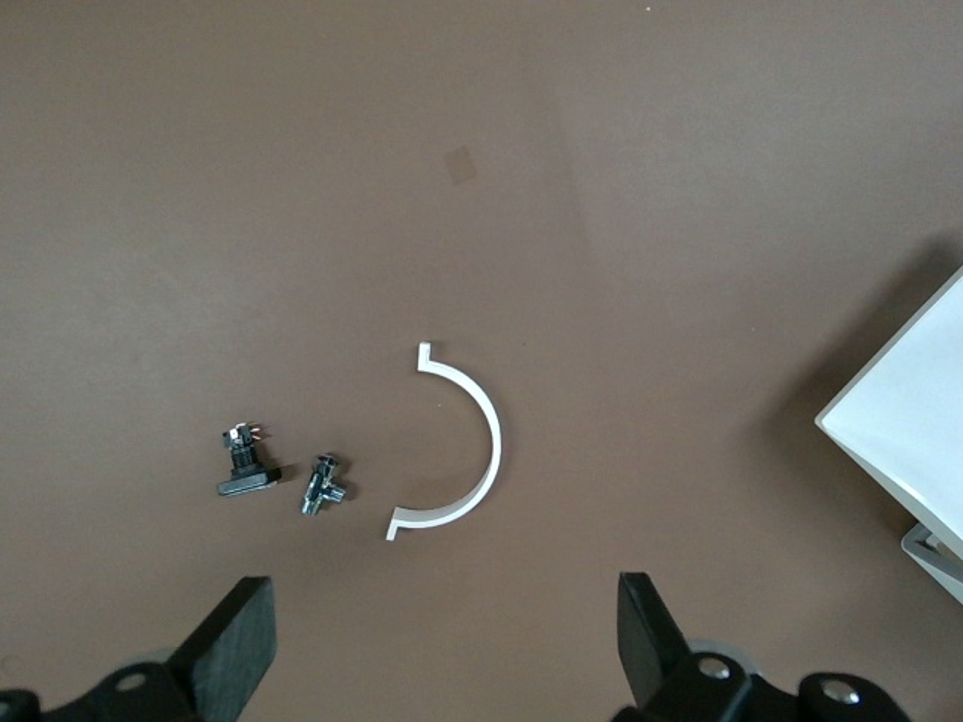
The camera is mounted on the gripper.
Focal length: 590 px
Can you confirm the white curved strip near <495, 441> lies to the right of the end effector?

Yes.

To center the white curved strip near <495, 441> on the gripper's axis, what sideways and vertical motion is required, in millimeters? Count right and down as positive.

(19, 44)

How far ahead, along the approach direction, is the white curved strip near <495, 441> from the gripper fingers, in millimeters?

396

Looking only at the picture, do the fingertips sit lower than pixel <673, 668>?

No.

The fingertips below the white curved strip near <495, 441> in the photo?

Yes.

